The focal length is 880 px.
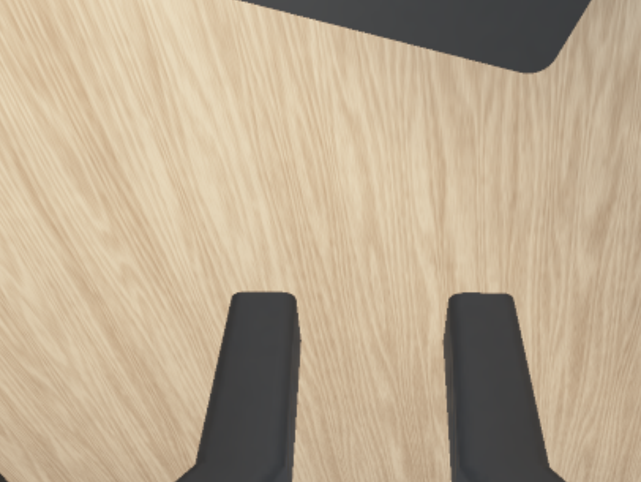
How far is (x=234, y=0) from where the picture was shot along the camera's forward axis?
1.251 feet

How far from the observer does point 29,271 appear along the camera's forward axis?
53.9 centimetres

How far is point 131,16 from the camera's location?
390mm

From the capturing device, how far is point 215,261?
526 mm

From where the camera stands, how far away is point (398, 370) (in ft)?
2.02

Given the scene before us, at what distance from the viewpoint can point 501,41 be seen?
0.39m

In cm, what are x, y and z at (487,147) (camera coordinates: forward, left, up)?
(44.5, -8.5, 4.8)

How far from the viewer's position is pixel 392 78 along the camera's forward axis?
41.1 cm

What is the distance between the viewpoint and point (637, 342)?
0.58m

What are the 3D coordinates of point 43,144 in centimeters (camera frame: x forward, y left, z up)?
(45.5, 14.2, 4.9)

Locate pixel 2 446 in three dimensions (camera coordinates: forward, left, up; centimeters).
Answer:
(72.3, 25.4, -16.4)

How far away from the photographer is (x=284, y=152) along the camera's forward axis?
1.485 feet
